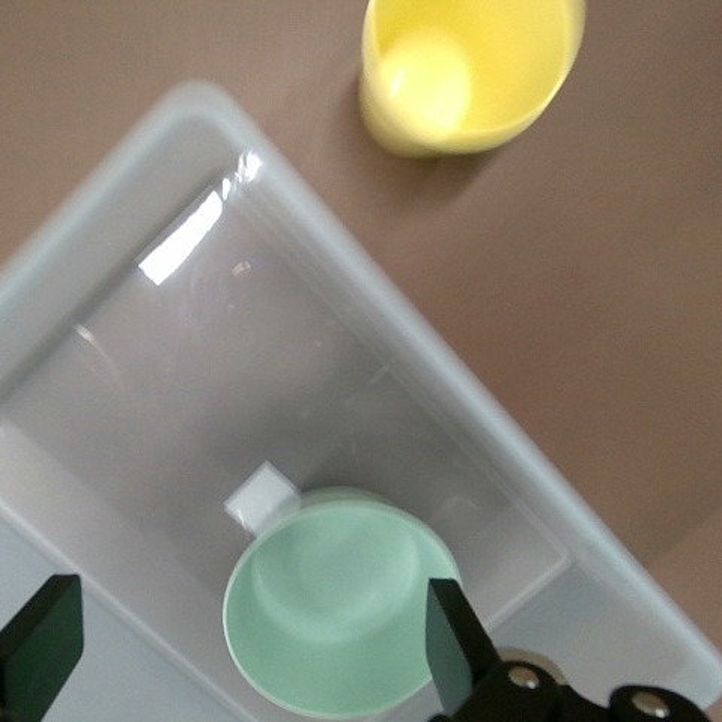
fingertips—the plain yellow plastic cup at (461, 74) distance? 25.2 cm
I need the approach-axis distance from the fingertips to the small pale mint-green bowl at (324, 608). 17.2 cm
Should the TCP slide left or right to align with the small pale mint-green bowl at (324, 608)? right
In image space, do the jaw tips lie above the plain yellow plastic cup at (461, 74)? no
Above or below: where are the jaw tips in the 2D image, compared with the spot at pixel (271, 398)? below
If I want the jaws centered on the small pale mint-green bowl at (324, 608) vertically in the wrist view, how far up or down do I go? down: 9.5 cm
